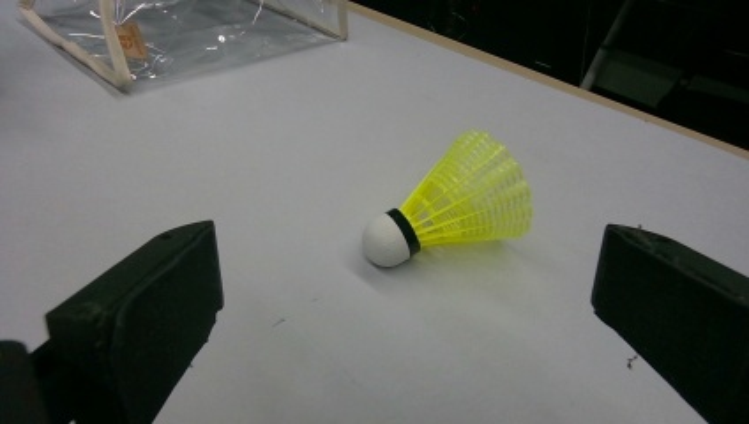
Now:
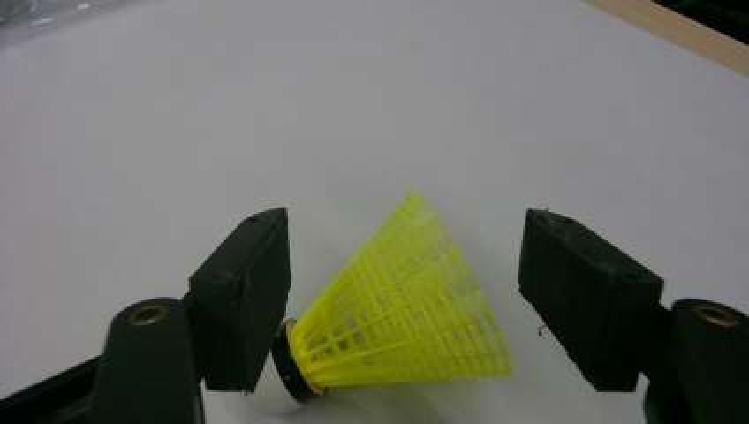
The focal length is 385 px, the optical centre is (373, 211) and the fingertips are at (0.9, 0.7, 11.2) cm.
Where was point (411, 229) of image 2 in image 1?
[477, 149]
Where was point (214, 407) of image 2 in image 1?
[335, 265]
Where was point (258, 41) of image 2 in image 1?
[320, 91]
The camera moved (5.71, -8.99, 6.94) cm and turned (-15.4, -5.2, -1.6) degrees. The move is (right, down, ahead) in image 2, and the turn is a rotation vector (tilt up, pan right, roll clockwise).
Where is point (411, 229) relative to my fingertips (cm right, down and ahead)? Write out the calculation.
Match in image 1: (477, 149)
Lens distortion: small
Corrected for the turn = (477, 149) rotated by (15.4, 5.2, 1.6) degrees = (530, 35)
Shift in y = 35 - 229 = -194 px
Pixels from centre = 35 - 211 = -176 px
Depth = (focal length * move down - pixels from centre * move ahead) / shift = (385 * (-8.99) - (-176) * 6.94) / (-194) = (-3461.15 - (-1221.44)) / (-194) = -2239.71 / (-194) = 11.5 cm
Right of the camera = (x - centre x) * depth / focal length = (411 - 373) * 11.5 / 385 = 1.1 cm
Down from the camera = (y - centre y) * depth / focal length = (229 - 211) * 11.5 / 385 = 0.5 cm
From the fingertips = (right, down, depth) - fingertips = (1.1, 0.5, 11.5) - (0.9, 0.7, 11.2) = (0.2, -0.2, 0.3) cm
Between the fingers? yes
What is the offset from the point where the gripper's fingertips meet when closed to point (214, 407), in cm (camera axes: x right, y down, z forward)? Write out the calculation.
Match in image 1: (335, 265)
Lens distortion: small
Corrected for the turn = (335, 265) rotated by (15.4, 5.2, 1.6) degrees = (370, 160)
Shift in y = 160 - 407 = -247 px
Pixels from centre = 160 - 211 = -51 px
Depth = (focal length * move down - pixels from centre * move ahead) / shift = (385 * (-8.99) - (-51) * 6.94) / (-247) = (-3461.15 - (-353.94)) / (-247) = -3107.21 / (-247) = 12.6 cm
Right of the camera = (x - centre x) * depth / focal length = (214 - 373) * 12.6 / 385 = -5.2 cm
Down from the camera = (y - centre y) * depth / focal length = (407 - 211) * 12.6 / 385 = 6.4 cm
From the fingertips = (right, down, depth) - fingertips = (-5.2, 6.4, 12.6) - (0.9, 0.7, 11.2) = (-6.1, 5.7, 1.4) cm
Between the fingers? no
